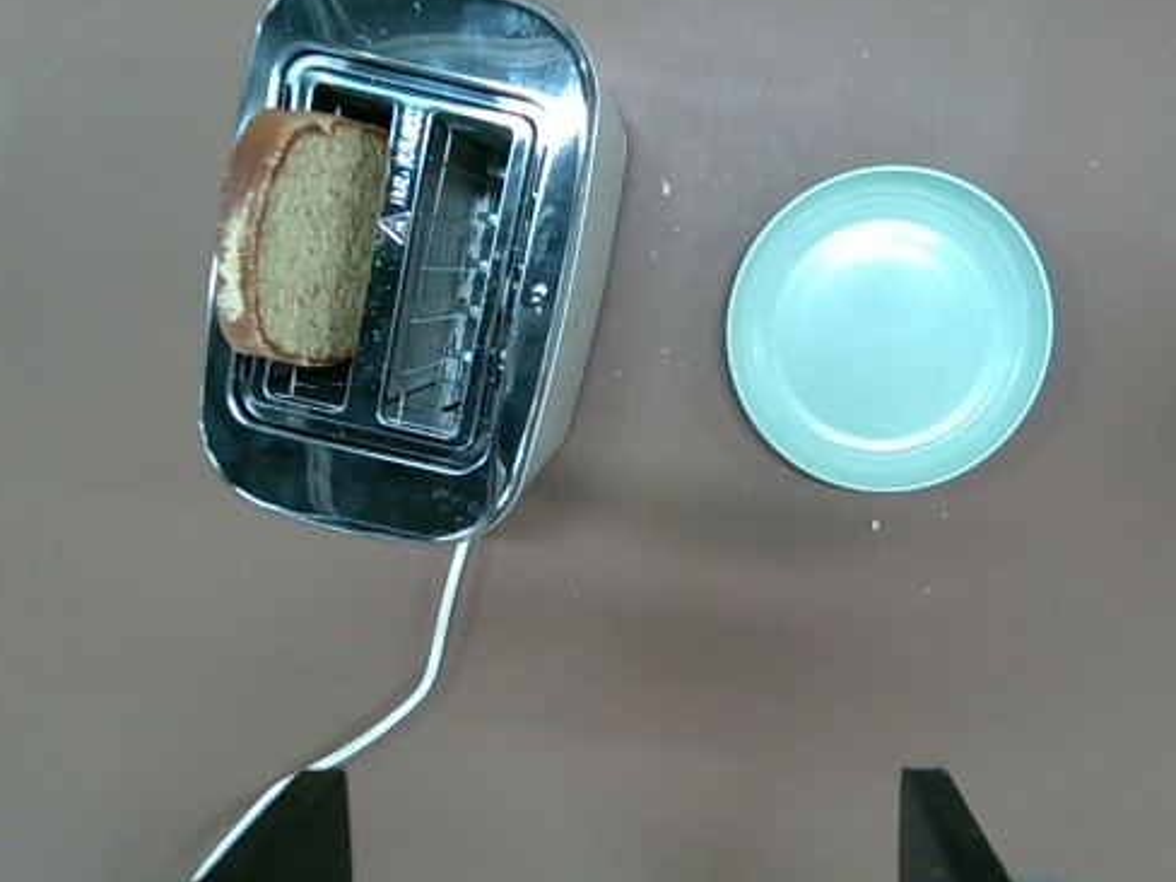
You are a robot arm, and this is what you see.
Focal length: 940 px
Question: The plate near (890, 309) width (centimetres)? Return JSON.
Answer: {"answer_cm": 19.9}

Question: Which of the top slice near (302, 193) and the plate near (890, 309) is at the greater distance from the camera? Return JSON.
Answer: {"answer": "plate"}

